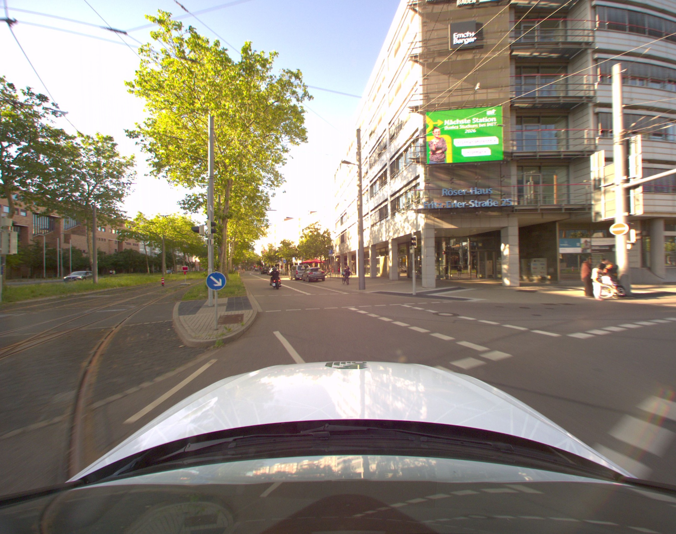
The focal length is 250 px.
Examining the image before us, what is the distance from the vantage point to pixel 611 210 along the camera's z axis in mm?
13449

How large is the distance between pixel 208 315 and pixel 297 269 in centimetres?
2478

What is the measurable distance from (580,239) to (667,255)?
644cm

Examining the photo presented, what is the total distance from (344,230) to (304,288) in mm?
28566

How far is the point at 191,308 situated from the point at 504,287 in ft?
48.9

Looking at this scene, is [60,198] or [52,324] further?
[60,198]

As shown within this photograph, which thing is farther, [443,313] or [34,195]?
[34,195]

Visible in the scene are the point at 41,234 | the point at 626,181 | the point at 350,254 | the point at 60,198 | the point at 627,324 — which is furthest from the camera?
the point at 41,234

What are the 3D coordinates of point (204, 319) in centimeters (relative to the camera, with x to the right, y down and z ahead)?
(-336, 129, 617)

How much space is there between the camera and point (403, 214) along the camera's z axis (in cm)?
1997

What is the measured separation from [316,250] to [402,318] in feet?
119

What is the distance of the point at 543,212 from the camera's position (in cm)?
1654

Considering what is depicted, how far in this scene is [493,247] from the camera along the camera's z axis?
21972 millimetres

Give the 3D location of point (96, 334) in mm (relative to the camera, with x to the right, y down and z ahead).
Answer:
(-5407, 1487, 5553)

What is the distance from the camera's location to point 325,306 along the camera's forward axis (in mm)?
8276

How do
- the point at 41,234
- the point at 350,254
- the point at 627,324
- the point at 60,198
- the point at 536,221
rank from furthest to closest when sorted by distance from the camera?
the point at 41,234, the point at 350,254, the point at 60,198, the point at 536,221, the point at 627,324

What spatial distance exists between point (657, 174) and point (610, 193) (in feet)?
20.0

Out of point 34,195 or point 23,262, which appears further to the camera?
point 23,262

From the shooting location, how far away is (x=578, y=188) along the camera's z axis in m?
16.2

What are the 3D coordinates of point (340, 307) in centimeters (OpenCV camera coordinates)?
(-6, 132, 808)

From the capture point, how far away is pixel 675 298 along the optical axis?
9.72 meters

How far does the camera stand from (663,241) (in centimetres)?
2034

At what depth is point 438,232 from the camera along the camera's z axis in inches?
825
